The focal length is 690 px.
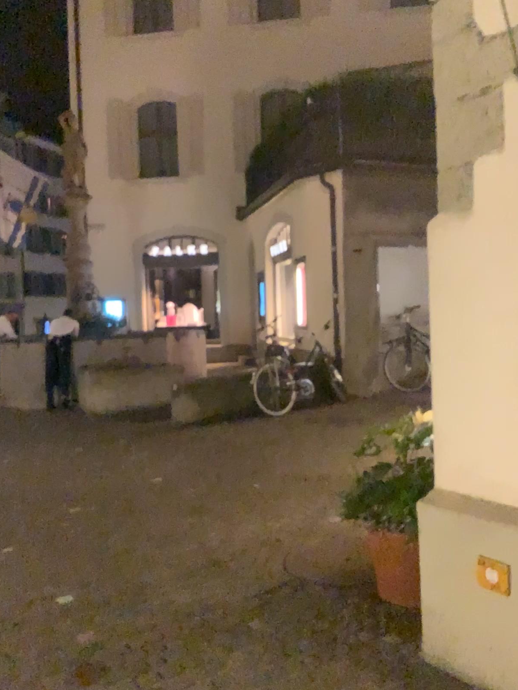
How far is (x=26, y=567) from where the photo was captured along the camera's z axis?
4315 mm

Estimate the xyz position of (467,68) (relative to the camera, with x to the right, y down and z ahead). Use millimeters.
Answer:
(847, -1122, 2786)

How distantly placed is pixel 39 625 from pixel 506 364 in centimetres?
262

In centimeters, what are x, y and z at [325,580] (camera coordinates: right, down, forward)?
(37, 129, 385)

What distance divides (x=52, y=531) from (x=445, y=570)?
308 cm

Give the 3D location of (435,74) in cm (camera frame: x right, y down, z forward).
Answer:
(77, -117, 298)

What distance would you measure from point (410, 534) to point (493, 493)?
631 millimetres

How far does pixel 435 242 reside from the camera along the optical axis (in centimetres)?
299

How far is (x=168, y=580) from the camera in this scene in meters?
4.00

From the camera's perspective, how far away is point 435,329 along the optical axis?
3.03 metres

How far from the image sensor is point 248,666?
305 centimetres

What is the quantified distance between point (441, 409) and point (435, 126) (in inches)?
48.4

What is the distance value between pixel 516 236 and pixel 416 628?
5.81 ft

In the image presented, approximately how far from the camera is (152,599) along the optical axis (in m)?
3.76

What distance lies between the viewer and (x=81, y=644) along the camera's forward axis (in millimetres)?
3335

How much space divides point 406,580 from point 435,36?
249 centimetres

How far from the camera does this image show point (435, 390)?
10.1 ft

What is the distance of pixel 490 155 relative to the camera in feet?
8.93
